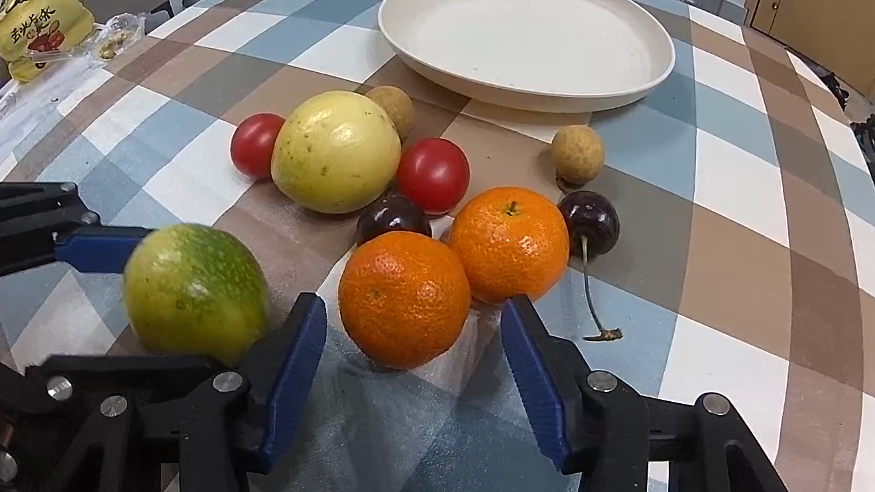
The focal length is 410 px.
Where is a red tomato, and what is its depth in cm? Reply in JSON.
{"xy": [254, 138], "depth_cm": 18.4}
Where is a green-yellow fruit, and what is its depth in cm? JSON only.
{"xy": [195, 288], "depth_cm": 10.4}
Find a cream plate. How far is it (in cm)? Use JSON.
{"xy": [512, 37], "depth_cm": 27.9}
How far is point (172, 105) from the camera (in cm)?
26.1
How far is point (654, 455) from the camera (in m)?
0.06
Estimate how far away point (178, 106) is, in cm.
26.1
